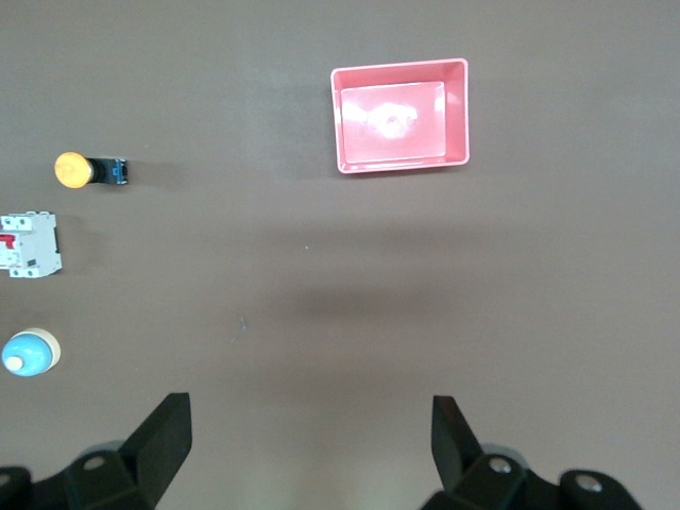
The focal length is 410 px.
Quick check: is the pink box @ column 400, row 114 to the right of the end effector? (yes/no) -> Yes.
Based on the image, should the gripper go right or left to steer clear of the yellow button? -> right
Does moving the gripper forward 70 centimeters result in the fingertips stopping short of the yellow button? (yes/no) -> No.
